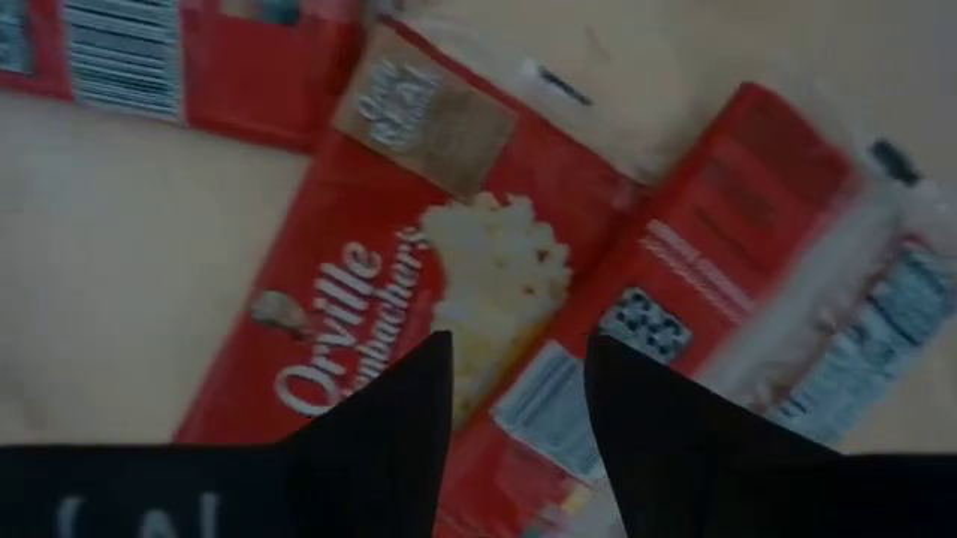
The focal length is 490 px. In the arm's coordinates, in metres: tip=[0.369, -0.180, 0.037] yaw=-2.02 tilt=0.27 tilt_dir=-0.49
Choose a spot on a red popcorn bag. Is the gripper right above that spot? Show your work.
Red popcorn bag: pixel (459, 209)
Going straight down, the gripper lands at: (512, 323)
Error right in the image ≈ -0.016 m
Error up in the image ≈ 0.036 m
Image right, in the arm's axes = (cos(yaw), sin(yaw)) = (cos(-2.02), sin(-2.02)) = (-0.434, -0.901)
Image up, in the arm's axes = (-sin(yaw), cos(yaw)) = (0.901, -0.434)
Move = error right · image right + error up · image up = -0.016 · (-0.434, -0.901) + 0.036 · (0.901, -0.434) = (0.039, -0.001) m
Goal = tip + move = (0.369, -0.180) + (0.039, -0.001) = (0.408, -0.181) m
Length of the move = √(0.039² + (-0.001)²) = 0.039 m
Lined up (within 0.02 m)? 0.039 ≥ 0.02, so no
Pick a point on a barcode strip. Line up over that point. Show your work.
Barcode strip: pixel (121, 30)
Going straight down, the gripper lands at: (512, 323)
Error right in the image ≈ -0.108 m
Error up in the image ≈ 0.083 m
Image right, in the arm's axes = (cos(yaw), sin(yaw)) = (cos(-2.02), sin(-2.02)) = (-0.434, -0.901)
Image up, in the arm's axes = (-sin(yaw), cos(yaw)) = (0.901, -0.434)
Move = error right · image right + error up · image up = -0.108 · (-0.434, -0.901) + 0.083 · (0.901, -0.434) = (0.122, 0.061) m
Goal = tip + move = (0.369, -0.180) + (0.122, 0.061) = (0.491, -0.119) m
Length of the move = √(0.122² + 0.061²) = 0.136 m
Lined up before the move (within 0.02 m)? 0.136 ≥ 0.02, so no
